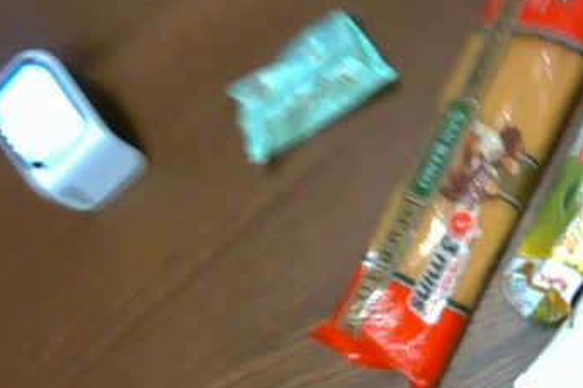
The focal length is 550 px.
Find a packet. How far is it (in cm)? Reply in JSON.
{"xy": [330, 72], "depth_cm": 43.5}
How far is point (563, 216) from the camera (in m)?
0.321
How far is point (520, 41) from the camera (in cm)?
36.2
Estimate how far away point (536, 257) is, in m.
0.329
